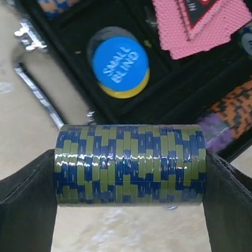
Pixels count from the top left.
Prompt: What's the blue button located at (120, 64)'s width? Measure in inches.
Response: 2.0in.

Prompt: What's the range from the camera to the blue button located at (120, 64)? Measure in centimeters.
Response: 28.2cm.

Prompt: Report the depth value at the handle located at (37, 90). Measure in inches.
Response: 11.0in.

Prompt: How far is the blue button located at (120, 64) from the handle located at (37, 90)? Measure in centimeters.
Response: 8.0cm.

